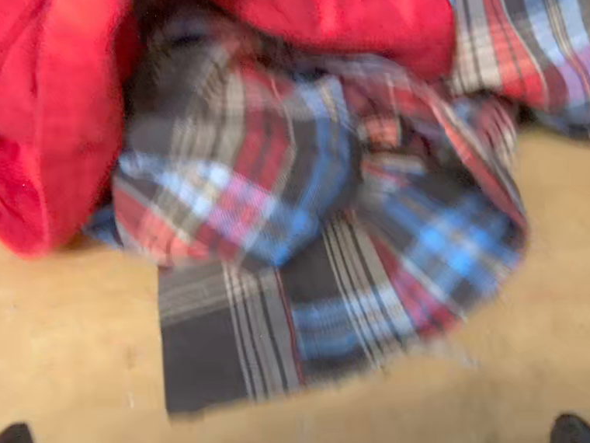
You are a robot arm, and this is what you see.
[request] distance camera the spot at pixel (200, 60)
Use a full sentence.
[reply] The depth of the spot at pixel (200, 60) is 20.0 cm.
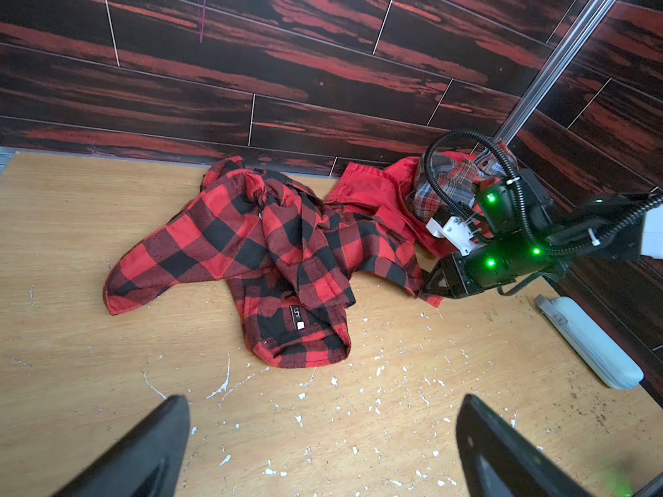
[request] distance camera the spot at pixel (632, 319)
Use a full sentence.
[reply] The depth of the spot at pixel (632, 319) is 65.3 cm.
